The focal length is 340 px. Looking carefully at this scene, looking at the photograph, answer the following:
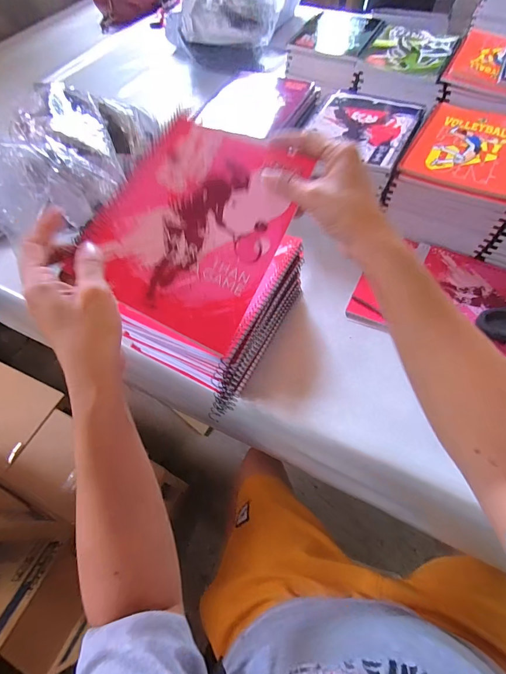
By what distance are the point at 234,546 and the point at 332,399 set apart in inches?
11.39

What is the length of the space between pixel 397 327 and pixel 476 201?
0.291 meters

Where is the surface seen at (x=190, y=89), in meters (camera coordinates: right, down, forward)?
(-0.163, -0.648, 0.897)

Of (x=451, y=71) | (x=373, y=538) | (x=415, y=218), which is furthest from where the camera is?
(x=373, y=538)

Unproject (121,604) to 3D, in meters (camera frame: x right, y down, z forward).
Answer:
(-0.094, 0.191, 0.244)

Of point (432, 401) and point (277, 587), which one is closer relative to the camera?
point (432, 401)

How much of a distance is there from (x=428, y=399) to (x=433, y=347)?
43 mm

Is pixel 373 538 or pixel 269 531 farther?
pixel 373 538

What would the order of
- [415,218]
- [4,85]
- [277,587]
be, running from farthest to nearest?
[4,85]
[415,218]
[277,587]

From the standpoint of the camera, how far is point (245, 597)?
1.470 feet

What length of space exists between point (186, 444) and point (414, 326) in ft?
2.870

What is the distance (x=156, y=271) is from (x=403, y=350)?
22.1cm

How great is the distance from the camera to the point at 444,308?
262 mm

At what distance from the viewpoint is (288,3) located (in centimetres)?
94.3

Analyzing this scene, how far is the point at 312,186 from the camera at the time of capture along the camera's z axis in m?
0.288

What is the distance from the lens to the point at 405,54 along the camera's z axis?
649mm

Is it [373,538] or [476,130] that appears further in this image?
[373,538]

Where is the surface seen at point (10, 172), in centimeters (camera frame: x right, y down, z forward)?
(-30.9, -21.0, 43.7)

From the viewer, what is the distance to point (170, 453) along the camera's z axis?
39.32 inches

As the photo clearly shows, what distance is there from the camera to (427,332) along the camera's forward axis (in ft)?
0.884

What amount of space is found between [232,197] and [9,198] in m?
0.334

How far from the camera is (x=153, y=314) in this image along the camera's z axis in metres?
0.286

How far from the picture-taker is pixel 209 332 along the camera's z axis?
0.294m
